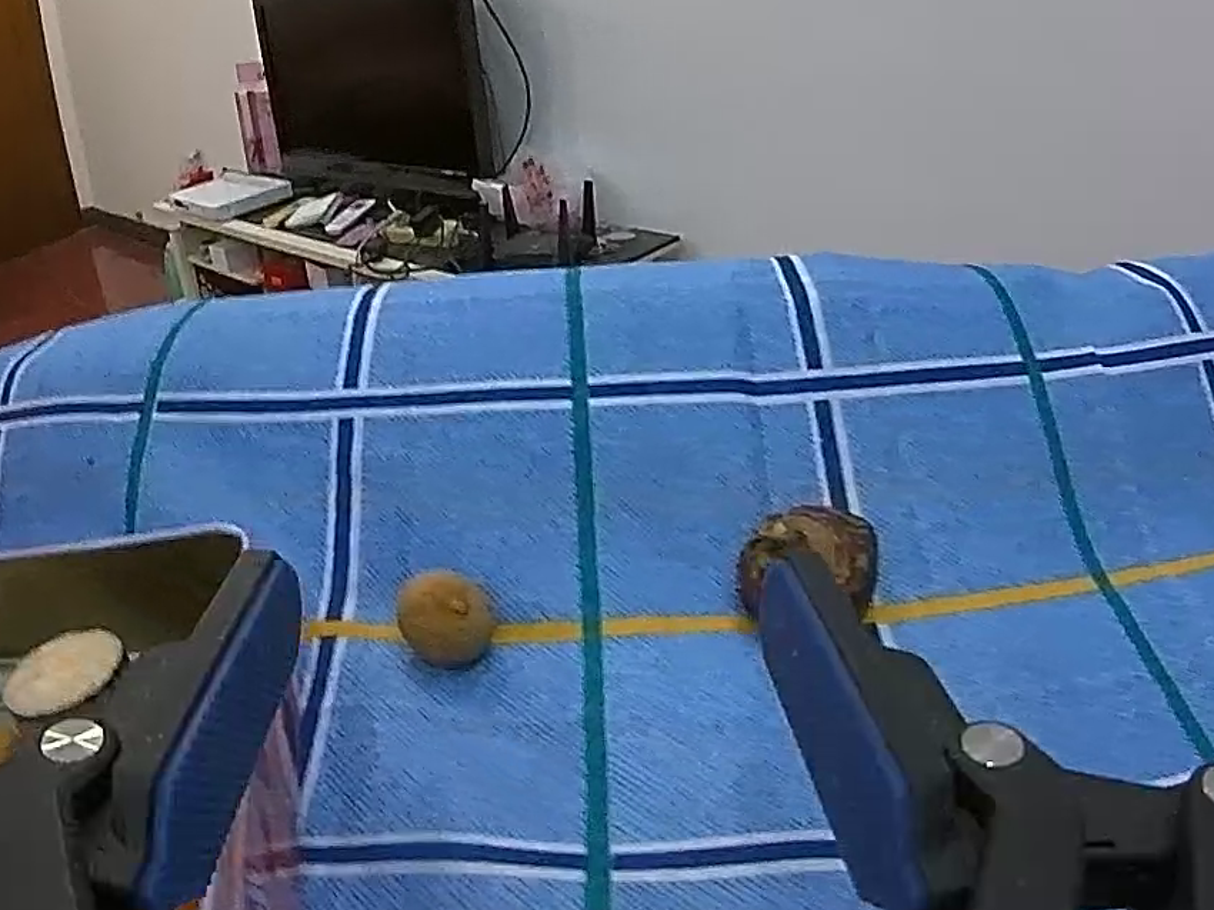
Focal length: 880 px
Looking at the gripper camera image, is the brown round fruit at 440,607 narrower than 4 centimetres?
(A) No
(B) Yes
Answer: (B)
Horizontally in the photo, is the path from the blue checked cloth at 1154,499 to the brown round fruit at 440,607 to the right or to the left?
(A) left
(B) right
Answer: (A)
